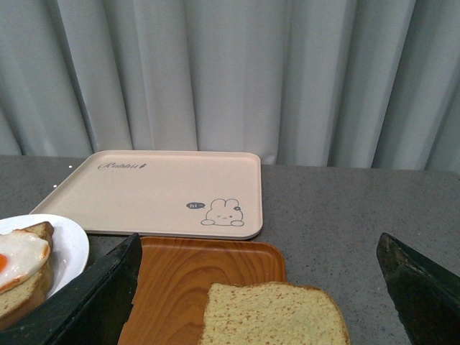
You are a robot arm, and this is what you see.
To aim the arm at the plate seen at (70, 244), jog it 9in to the left and 8in down.
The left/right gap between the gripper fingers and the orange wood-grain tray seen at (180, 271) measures 3in to the left.
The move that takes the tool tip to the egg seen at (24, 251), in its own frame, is 10in to the left, 7in down and 7in forward.
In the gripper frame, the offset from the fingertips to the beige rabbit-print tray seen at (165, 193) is 5in to the left, 9in down and 14in forward.
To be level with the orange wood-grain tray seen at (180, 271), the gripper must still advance 7in.
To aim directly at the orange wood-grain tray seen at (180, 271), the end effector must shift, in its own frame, down.
